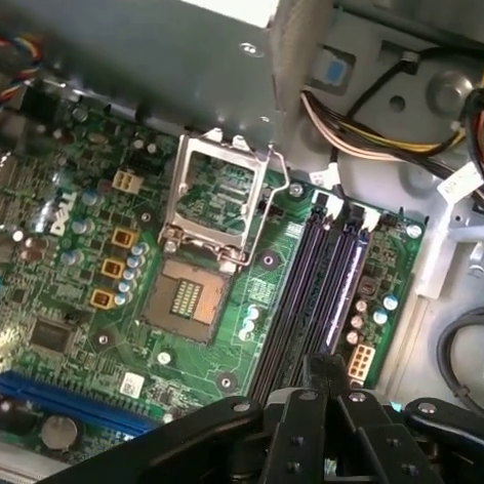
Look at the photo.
1. If the camera wanted to lean toward the motherboard at (132, 317), which way would it lean, right or left?
left
2. Is the horizontal gap from the motherboard at (132, 317) to the right edge bigger than half the image width?
yes
